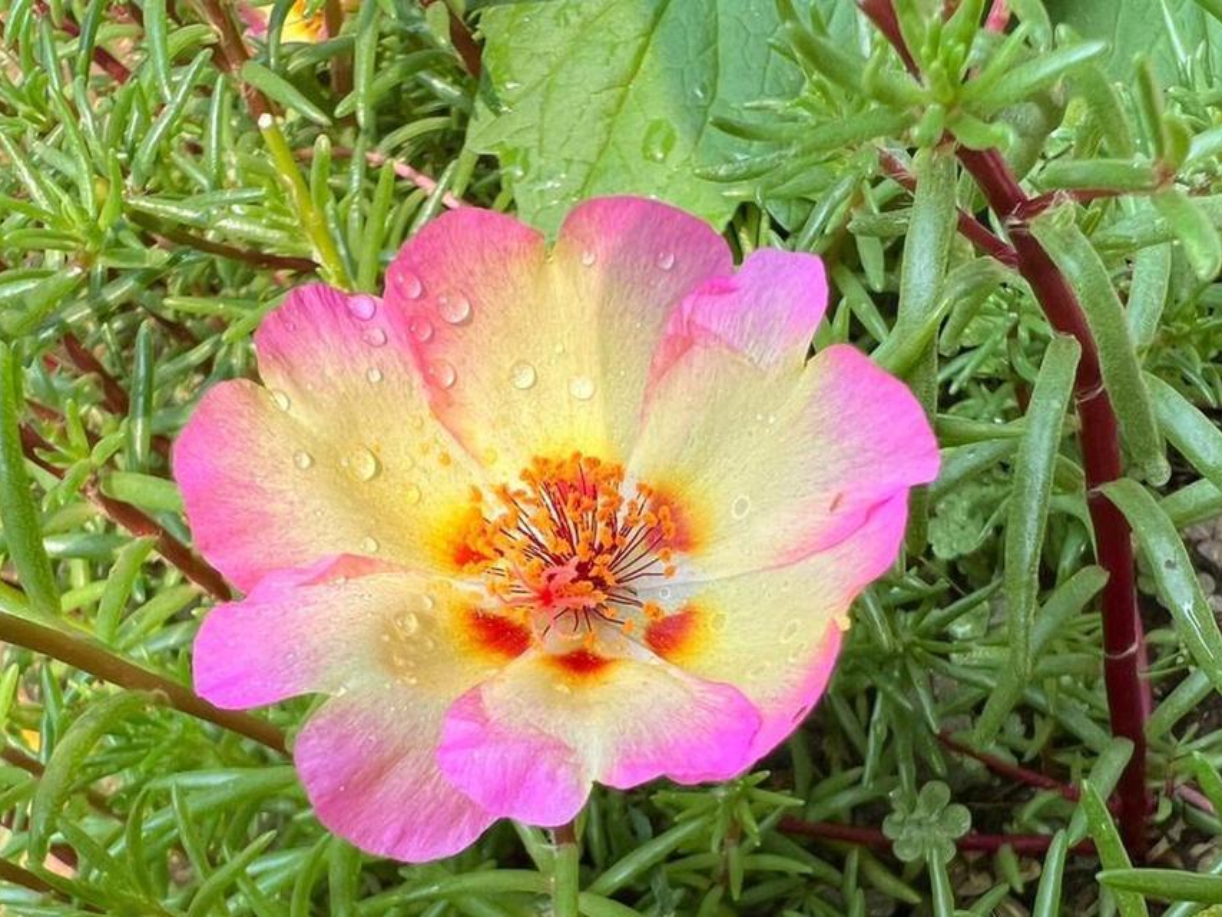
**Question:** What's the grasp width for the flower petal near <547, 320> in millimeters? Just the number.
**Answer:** 21

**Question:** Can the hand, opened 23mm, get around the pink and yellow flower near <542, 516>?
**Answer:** no

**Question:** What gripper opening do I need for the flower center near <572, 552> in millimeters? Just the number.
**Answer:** 14

